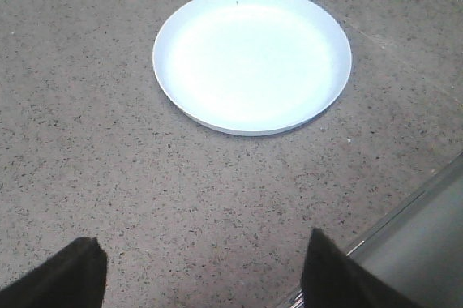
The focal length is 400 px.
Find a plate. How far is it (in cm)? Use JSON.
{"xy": [250, 68], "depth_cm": 38.4}
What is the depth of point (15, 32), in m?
0.428
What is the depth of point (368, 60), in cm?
38.9
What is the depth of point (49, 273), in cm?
8.9
